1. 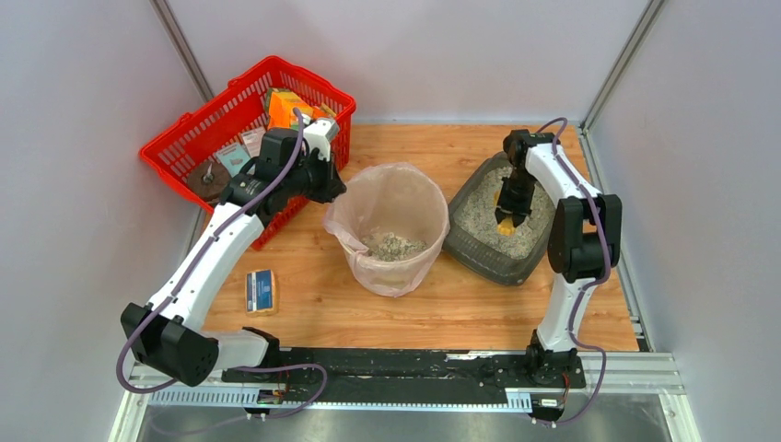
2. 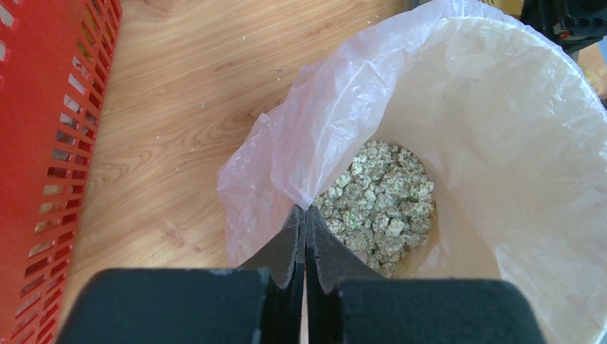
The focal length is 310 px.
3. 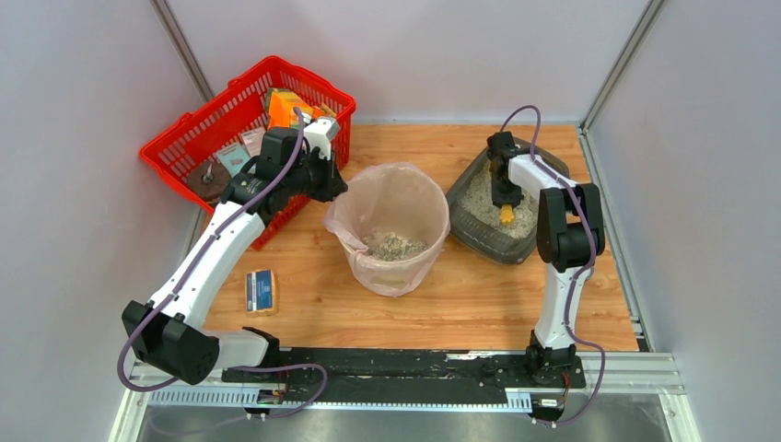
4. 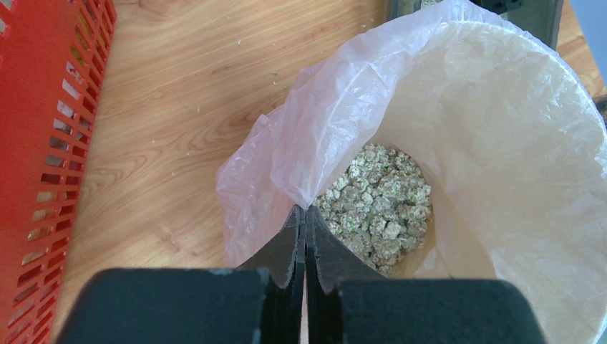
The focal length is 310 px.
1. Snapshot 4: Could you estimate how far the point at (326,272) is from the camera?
73 mm
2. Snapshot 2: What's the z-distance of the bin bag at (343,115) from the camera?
155 mm
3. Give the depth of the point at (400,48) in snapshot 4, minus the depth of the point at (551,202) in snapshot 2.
-86 mm
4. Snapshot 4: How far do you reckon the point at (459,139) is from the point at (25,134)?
345 mm
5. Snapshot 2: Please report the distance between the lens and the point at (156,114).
361 mm
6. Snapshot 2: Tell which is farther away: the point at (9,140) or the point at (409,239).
The point at (409,239)
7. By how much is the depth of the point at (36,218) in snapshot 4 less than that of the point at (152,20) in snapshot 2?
124 mm
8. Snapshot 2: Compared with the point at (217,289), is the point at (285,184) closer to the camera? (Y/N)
N
